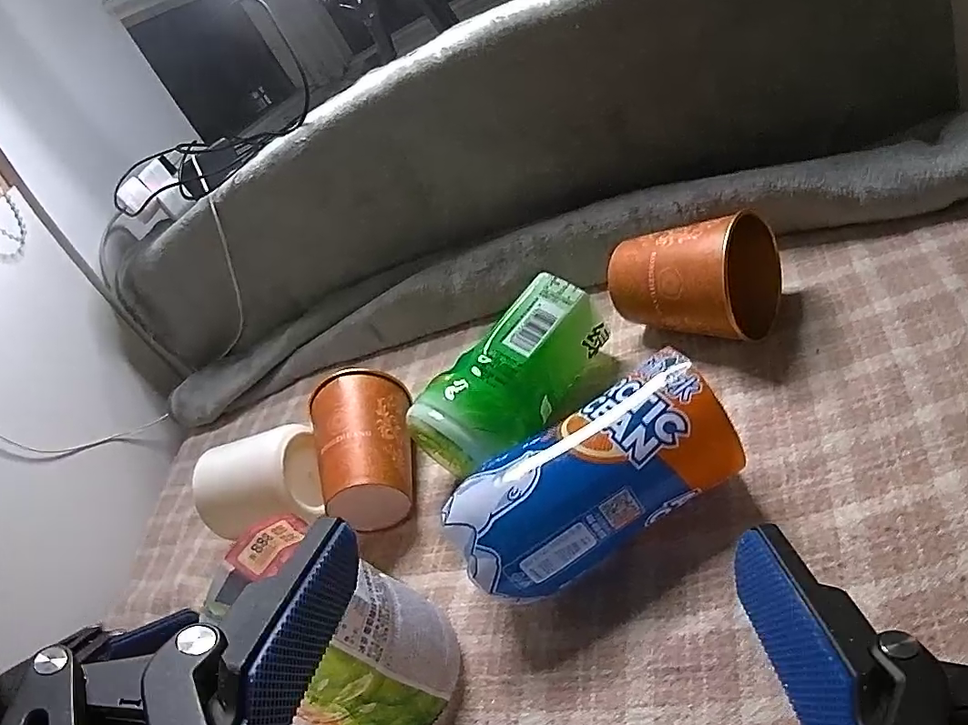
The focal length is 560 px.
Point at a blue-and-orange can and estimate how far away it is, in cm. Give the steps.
Location: (596, 497)
Opposite edges: (463, 566), (718, 400)
Size in pixels = √((718 - 463)² + (566 - 400)²) = 304 px
True size ≈ 12.3 cm
Depth = focal length · true size / size in pixels = 560 · 12.3 / 304 = 22.7 cm
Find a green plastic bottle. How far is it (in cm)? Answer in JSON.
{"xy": [513, 377], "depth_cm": 29.5}
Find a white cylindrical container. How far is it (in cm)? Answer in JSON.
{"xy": [249, 483], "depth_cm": 33.0}
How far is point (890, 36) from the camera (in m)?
0.266
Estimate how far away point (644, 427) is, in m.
0.221
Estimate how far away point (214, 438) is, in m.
0.539
